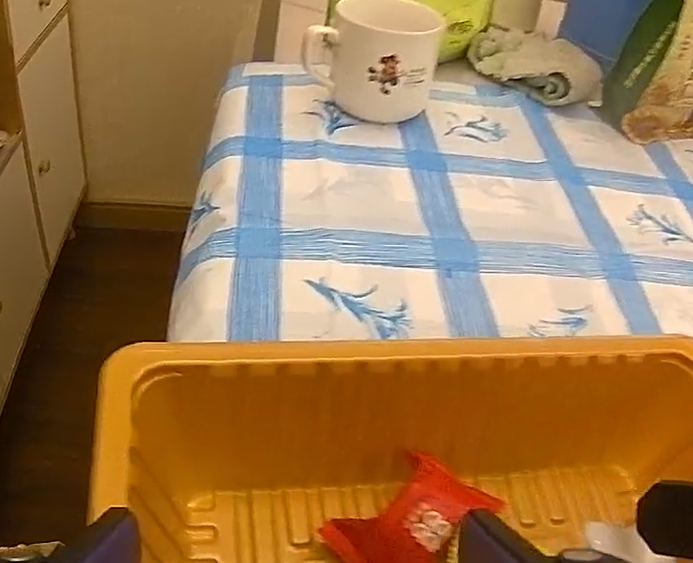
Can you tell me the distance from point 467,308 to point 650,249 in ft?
0.565

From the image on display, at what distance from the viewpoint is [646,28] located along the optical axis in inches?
21.60

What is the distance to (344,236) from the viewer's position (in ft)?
1.458

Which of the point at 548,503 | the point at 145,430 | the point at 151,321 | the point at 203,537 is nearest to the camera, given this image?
the point at 145,430

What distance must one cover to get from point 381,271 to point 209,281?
10.2cm

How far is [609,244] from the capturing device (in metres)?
0.480

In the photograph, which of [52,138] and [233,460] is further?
[52,138]

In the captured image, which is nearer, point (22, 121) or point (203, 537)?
point (203, 537)

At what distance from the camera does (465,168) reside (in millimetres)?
529

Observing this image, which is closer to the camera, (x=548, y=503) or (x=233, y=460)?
(x=233, y=460)

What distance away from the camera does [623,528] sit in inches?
11.22

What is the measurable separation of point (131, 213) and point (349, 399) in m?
1.331

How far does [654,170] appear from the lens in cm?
57.6

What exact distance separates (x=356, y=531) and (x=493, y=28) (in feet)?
1.874

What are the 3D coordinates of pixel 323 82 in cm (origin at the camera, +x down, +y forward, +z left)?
(-15.9, 55.4, 1.7)

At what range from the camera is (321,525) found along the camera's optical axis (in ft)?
0.965

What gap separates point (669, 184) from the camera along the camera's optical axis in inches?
22.28

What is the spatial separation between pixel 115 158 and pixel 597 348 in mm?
1339

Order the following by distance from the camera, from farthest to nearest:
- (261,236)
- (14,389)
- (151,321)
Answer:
(151,321)
(14,389)
(261,236)

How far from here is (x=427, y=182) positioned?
50.6cm

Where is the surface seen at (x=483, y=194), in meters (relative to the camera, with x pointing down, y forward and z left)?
(-0.063, 0.504, -0.098)

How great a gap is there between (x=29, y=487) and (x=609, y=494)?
0.970m

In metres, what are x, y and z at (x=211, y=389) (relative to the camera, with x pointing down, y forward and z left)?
(0.042, 0.275, 0.053)
